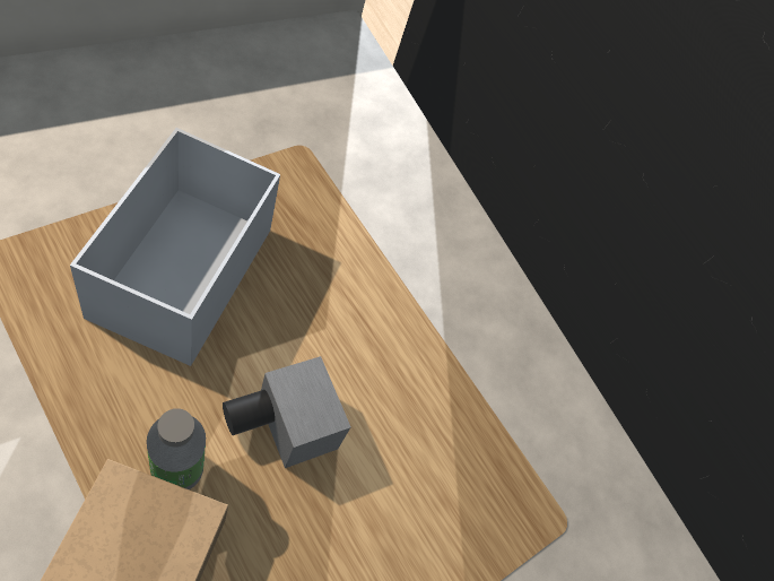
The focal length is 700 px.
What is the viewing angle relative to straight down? About 34°.
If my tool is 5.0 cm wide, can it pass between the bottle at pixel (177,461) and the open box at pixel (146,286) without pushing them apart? Yes.
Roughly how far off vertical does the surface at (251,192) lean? About 0°.
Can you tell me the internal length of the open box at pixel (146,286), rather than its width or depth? About 19.7 cm.
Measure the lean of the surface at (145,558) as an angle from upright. About 90°.
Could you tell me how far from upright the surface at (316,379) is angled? About 90°.
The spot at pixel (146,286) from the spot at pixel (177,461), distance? About 24.9 cm.
